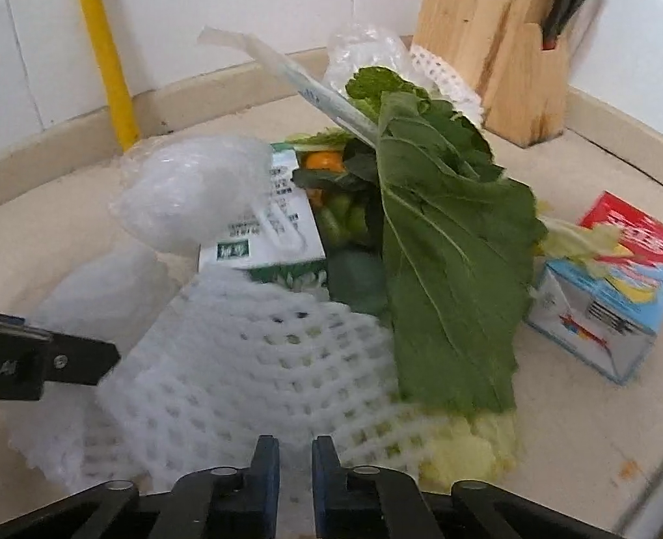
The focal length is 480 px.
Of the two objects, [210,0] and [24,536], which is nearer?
[24,536]

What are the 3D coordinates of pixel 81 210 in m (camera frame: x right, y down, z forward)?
(-0.181, -0.048, 0.321)

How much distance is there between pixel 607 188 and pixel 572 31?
147 millimetres

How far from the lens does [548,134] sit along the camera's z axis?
0.402m

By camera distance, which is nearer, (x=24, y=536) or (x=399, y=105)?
(x=24, y=536)

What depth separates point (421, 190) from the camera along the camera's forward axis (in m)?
0.205

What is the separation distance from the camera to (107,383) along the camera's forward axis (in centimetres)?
16.3

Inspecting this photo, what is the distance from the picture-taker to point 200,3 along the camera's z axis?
37.0 cm

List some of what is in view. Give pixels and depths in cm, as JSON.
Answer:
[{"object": "leaf", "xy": [441, 263], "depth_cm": 18.8}, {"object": "wooden knife block", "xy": [494, 7], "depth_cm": 34.2}, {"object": "red-and-blue carton", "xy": [611, 294], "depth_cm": 19.7}]

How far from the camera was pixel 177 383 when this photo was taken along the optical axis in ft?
0.526

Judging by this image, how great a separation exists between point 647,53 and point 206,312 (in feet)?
1.398

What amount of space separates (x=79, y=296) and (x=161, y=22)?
28.9cm

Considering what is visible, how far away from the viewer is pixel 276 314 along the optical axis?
17.5 centimetres

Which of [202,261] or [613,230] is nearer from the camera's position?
[202,261]

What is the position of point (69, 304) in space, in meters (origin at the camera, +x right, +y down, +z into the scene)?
(-0.108, 0.012, 0.180)

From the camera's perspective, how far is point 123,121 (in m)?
0.349

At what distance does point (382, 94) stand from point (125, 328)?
0.573ft

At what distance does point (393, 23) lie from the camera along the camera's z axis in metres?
0.498
